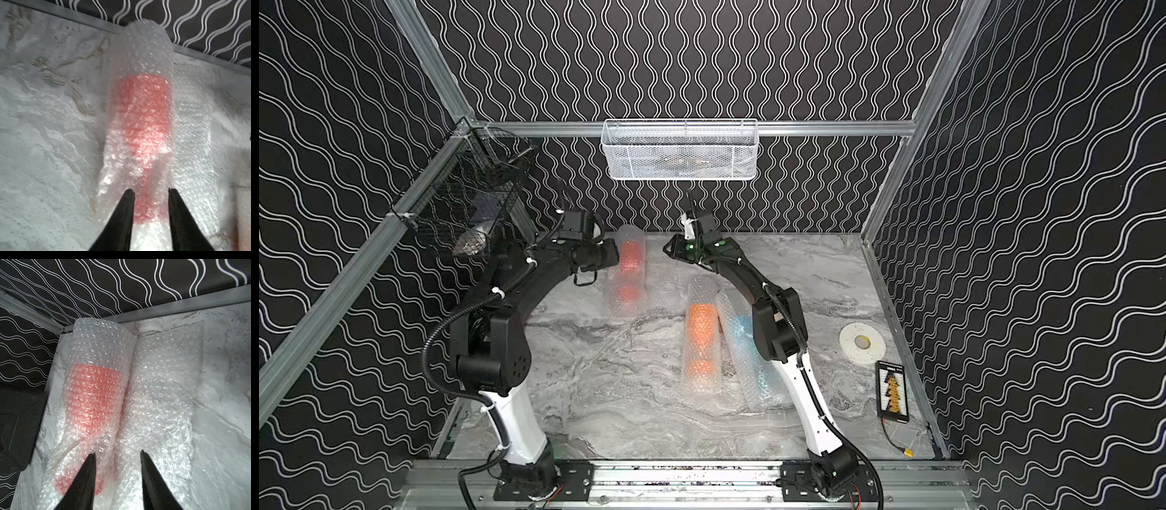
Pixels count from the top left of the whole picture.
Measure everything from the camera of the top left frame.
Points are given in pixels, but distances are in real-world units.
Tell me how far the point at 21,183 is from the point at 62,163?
0.171 feet

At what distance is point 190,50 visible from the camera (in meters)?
0.283

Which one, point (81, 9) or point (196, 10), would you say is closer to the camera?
point (196, 10)

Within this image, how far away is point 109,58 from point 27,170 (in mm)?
204

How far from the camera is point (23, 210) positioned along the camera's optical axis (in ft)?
0.721

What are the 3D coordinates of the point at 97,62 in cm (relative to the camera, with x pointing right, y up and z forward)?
(-4.6, 10.5, 25.7)

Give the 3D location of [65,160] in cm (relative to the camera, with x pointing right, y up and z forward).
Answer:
(-8.5, -4.8, 23.1)

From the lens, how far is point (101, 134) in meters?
0.241

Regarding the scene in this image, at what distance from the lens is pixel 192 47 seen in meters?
0.287

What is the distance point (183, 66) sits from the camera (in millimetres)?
273

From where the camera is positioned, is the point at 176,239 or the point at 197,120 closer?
the point at 176,239

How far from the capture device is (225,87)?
11.03 inches

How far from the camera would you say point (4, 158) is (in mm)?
226

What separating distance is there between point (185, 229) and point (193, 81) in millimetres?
276

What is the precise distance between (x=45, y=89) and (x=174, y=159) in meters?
0.237

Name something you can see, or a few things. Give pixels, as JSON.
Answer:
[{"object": "red plastic stemmed goblet", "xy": [139, 122]}]

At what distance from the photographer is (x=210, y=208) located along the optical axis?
242mm

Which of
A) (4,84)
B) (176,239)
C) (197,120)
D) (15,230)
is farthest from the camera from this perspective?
(197,120)
